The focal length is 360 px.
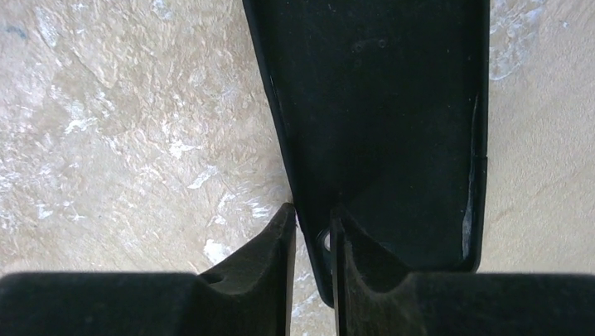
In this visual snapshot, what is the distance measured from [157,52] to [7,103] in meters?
0.056

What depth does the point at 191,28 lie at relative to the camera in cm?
12.3

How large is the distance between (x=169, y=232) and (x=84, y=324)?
13.0 centimetres

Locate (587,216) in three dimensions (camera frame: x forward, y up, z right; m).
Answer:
(0.171, -0.024, 0.146)

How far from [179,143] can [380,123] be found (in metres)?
0.077

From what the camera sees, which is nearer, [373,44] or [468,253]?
[373,44]

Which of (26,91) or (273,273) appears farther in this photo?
(26,91)

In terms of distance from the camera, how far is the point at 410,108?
133 millimetres

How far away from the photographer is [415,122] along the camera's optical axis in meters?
0.135

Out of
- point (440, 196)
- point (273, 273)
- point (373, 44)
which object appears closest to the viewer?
point (273, 273)

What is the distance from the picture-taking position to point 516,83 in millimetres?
138

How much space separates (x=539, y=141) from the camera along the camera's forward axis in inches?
5.90

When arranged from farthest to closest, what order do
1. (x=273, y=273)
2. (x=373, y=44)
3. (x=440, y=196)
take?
(x=440, y=196), (x=373, y=44), (x=273, y=273)

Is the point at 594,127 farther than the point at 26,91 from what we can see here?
Yes

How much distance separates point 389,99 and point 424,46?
0.022m

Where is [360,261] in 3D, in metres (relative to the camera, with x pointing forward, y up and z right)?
(0.085, -0.022, 0.015)

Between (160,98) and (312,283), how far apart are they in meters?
0.108

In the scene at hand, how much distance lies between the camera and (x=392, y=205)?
149 millimetres

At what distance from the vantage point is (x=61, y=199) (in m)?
0.147

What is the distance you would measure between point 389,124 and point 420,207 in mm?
40

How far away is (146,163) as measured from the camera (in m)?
0.143

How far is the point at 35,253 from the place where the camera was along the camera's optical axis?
0.157 m

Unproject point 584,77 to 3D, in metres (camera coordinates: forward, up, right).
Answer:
(0.139, 0.037, 0.116)
